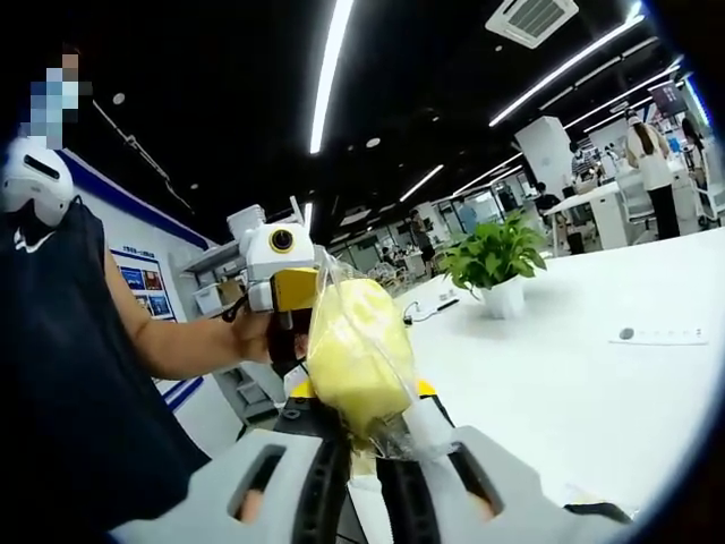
Operator: Taking 120 inches as the threshold, is pixel (171,308) beyond it from the camera? (yes/no)
Robot: No
Operator: How far off is pixel (463,375) from whoever took this picture? Round it. Write numbers in words.
Robot: Twenty inches
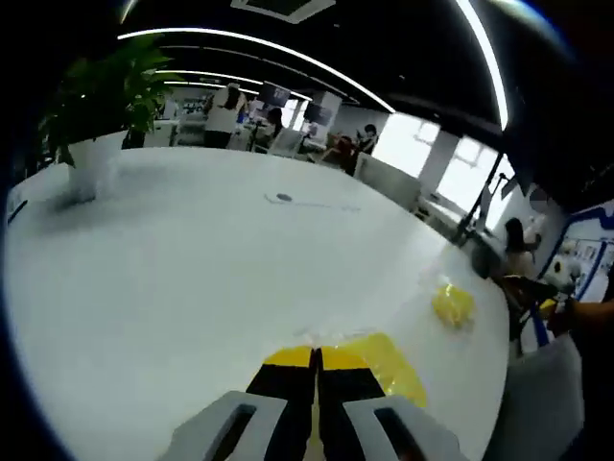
Operator: Taking 7 inches as the threshold, is the round sample at pixel (453,304) beyond it from the camera? (yes/no)
Robot: Yes
Operator: How far off is pixel (163,356) from whoever took this picture? Round it. Write numbers in words.
Robot: Four inches
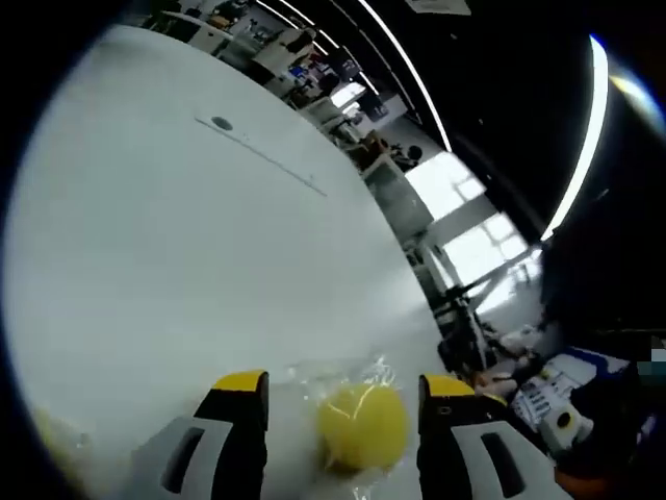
Operator: Taking 3 inches as the threshold, is the white table at pixel (187,240) beyond it from the camera? (yes/no)
Robot: Yes
Operator: How far off is the round yellow silicone block at pixel (362,425) from whoever took this picture? Round it. Write numbers in words.
Robot: Five inches
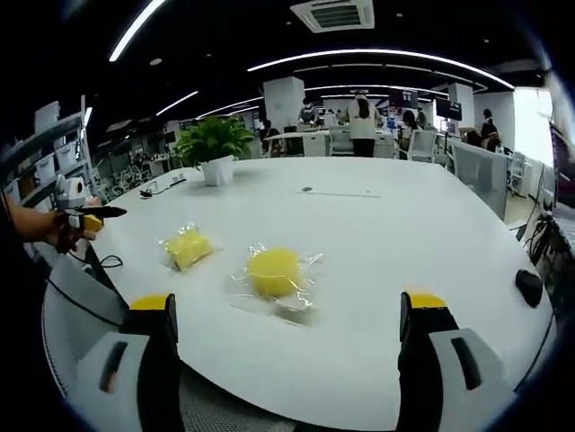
Operator: Taking 5.3 inches as the threshold, is the round block at pixel (273,271) beyond it from the camera? (yes/no)
Robot: Yes
Operator: How far off is pixel (402,230) from whoever took this picture? Round it. Write numbers in words.
Robot: Fifteen inches
